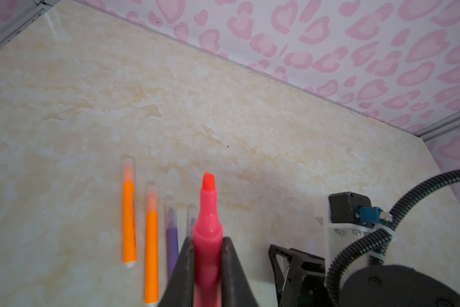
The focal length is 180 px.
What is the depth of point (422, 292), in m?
0.099
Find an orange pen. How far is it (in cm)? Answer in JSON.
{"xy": [129, 210], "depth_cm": 23.9}
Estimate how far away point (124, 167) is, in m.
0.276
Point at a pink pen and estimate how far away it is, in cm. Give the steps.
Pixel: (208, 227)
Endpoints: (192, 239), (222, 240)
Size in the image = sqrt((222 - 192)^2 + (240 - 239)^2) = 30 px
True size ≈ 1.4 cm
Depth = focal length * true size / size in the image = 180 * 1.4 / 30 = 8.4 cm
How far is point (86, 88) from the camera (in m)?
0.322
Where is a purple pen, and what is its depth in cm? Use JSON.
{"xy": [170, 212], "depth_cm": 26.3}
